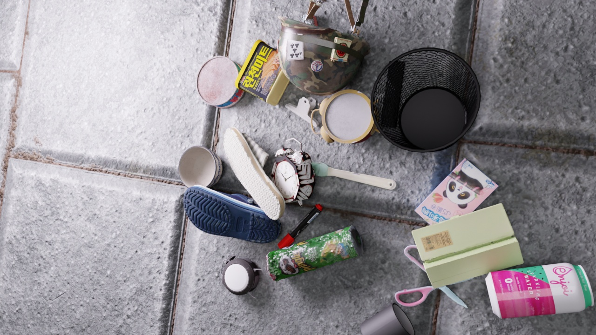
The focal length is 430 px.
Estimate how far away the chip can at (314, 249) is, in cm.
98.4
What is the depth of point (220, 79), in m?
1.098
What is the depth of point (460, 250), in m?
0.835
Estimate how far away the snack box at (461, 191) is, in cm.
89.6
